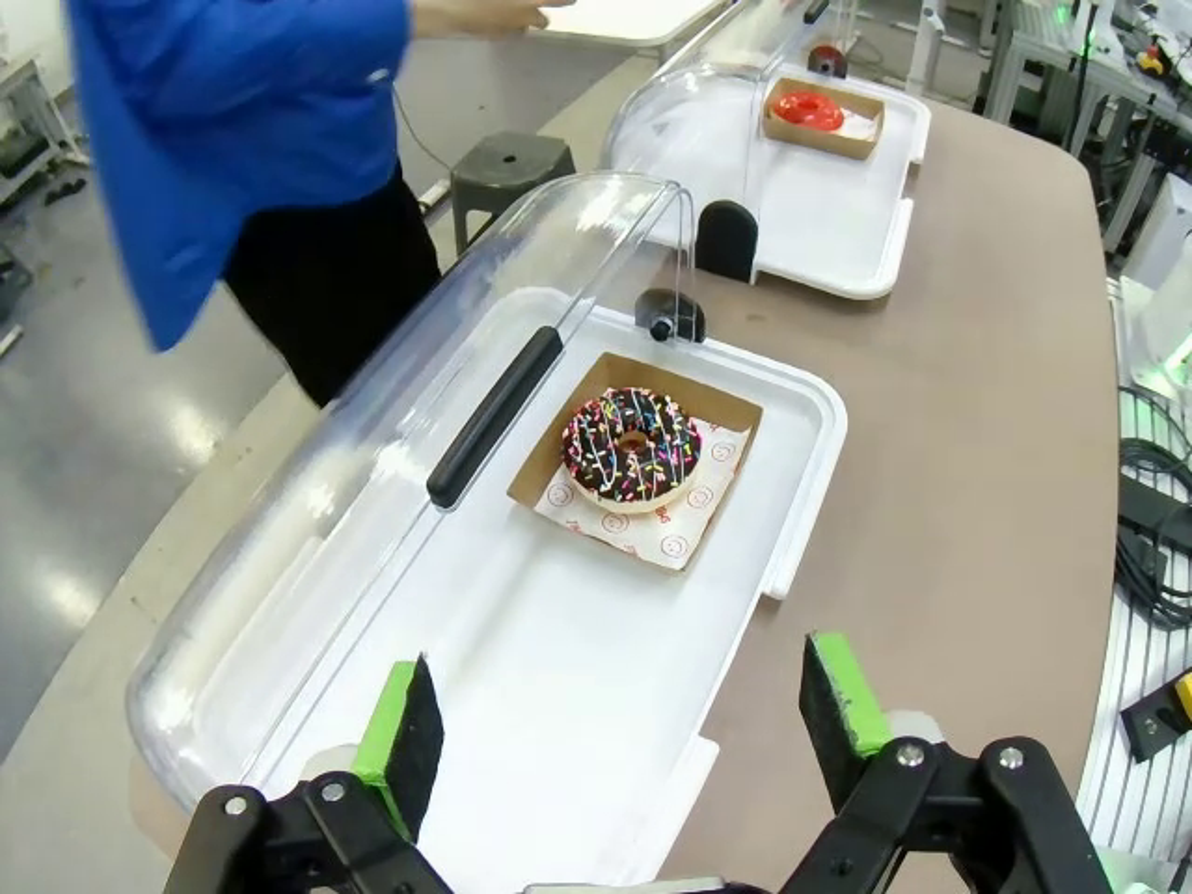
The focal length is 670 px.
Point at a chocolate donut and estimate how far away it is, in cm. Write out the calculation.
Location: (630, 446)
Opposite edges: (582, 487), (680, 410)
Span in the image = sqrt((680 - 582)^2 + (487 - 410)^2) = 125 px
True span: about 8.7 cm
Distance = focal length * true span / span in the image = 670 * 8.7 / 125 = 46.6 cm
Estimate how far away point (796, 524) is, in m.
0.424
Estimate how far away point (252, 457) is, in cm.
162.6
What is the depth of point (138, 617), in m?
1.391
